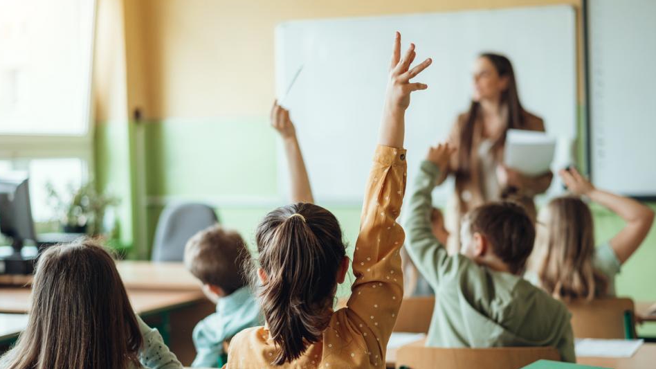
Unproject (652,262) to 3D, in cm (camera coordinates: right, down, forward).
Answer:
(175, 42, 473)

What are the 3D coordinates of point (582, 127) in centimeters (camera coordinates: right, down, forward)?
(140, -31, 482)

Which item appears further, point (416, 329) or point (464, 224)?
point (416, 329)

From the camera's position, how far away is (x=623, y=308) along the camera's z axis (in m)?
2.91

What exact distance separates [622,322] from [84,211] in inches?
136

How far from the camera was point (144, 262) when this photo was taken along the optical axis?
5424mm

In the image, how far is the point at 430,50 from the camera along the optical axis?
5.08 metres

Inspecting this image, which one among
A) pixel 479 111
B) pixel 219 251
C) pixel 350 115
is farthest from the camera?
pixel 350 115

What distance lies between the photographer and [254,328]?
169cm

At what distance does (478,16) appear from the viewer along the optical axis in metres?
4.97

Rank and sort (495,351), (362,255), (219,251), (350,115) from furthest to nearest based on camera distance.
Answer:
(350,115)
(219,251)
(495,351)
(362,255)

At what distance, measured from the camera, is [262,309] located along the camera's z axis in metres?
1.60

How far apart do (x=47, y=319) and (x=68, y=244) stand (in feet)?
0.52

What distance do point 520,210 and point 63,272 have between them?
48.6 inches

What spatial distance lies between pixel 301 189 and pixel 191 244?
61 centimetres

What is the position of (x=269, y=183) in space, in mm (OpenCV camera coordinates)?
(-370, -5, 5577)

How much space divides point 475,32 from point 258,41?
140cm

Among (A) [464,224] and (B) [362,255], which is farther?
(A) [464,224]

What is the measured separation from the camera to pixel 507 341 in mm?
2268

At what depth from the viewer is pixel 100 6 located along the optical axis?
5.74m

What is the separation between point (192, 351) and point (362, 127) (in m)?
1.78

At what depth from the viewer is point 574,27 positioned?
15.7 ft

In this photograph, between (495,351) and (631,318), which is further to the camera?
(631,318)
